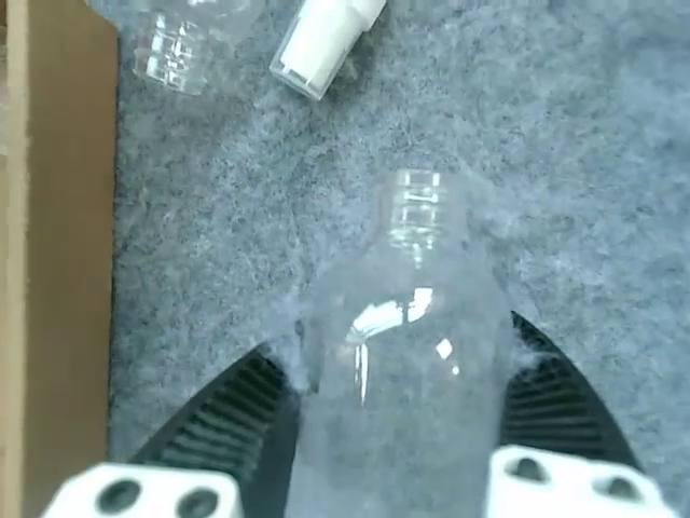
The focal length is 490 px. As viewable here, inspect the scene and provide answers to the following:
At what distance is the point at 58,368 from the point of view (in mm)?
139

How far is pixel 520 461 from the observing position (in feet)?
0.25

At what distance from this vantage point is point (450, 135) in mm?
146

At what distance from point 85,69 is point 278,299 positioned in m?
0.09

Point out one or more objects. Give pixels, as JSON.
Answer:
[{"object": "clear uncapped plastic bottle", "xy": [416, 216]}]

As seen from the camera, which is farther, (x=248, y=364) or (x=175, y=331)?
(x=175, y=331)

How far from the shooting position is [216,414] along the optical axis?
9.6 centimetres

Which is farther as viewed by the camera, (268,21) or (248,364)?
(268,21)

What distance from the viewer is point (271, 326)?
16.0 centimetres

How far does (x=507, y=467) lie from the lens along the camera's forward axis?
0.07m

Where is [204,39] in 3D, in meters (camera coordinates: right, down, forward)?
(-0.044, -0.068, 0.152)

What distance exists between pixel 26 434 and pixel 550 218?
0.515 feet

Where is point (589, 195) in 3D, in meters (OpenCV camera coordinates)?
(0.071, -0.018, 0.142)

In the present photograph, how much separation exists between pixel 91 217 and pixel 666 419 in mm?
182

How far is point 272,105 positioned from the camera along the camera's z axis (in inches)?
6.01

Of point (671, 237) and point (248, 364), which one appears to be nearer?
point (248, 364)

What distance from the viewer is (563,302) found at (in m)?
0.14

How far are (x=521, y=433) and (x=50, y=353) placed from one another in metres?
0.12
